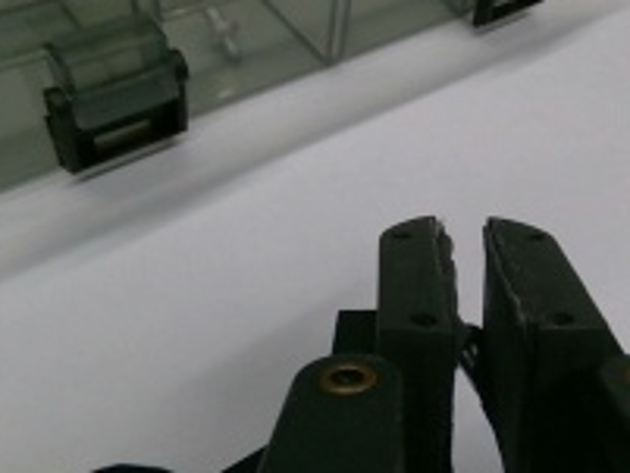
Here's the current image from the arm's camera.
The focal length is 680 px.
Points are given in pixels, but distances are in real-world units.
The point at (x=111, y=296) lies at a distance from the point at (x=521, y=126) of about 11.1 cm.
In camera coordinates, the point at (x=531, y=195) has a depth of 16.5 cm.
The distance separating the point at (x=543, y=368) and the point at (x=95, y=10) is roughly 10.2 cm.
Looking at the point at (x=95, y=10) and the point at (x=521, y=126), the one further back is the point at (x=521, y=126).
The point at (x=111, y=296) lies at roughly 14.2 cm from the camera.
Measured in 3D, the distance from the point at (x=170, y=402) to the point at (x=61, y=73) is 6.3 cm.
